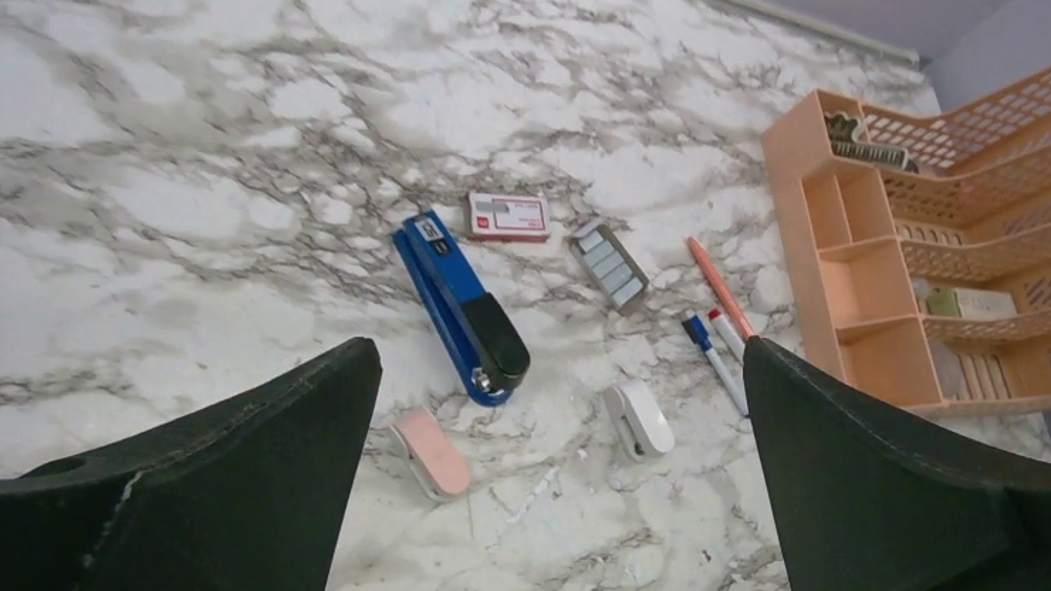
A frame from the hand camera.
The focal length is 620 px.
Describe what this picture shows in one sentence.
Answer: Two dark gripper fingers reach over a white and grey marbled surface holding a blue stapler, two smaller stapler-like items in pink and white, a red-and-white box, a grey item with pale segments, and some pens, with a peach-coloured plastic organizer on the right.
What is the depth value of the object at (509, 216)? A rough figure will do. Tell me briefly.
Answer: Close to 50 cm.
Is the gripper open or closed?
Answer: It is open.
